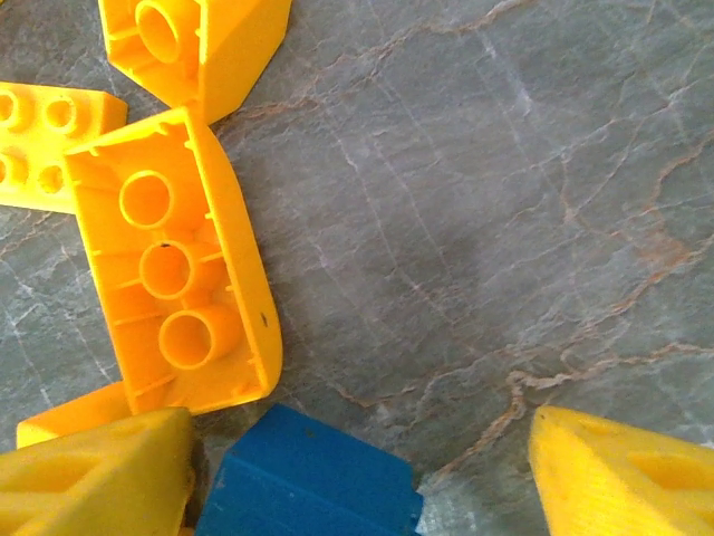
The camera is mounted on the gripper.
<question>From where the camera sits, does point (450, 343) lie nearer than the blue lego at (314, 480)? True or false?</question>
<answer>false</answer>
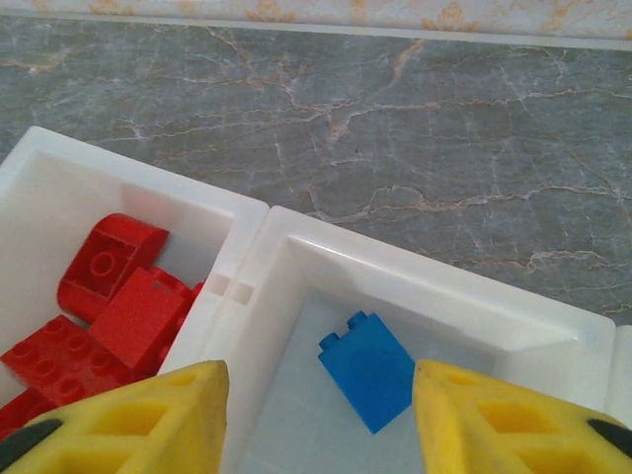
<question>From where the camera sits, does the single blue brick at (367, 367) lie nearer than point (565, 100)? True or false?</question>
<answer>true</answer>
